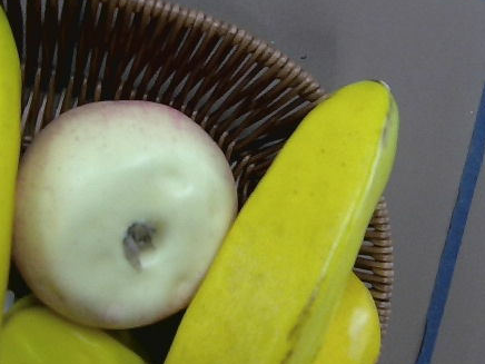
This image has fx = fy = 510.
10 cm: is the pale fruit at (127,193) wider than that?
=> no
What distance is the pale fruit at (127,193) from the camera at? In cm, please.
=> 15.7
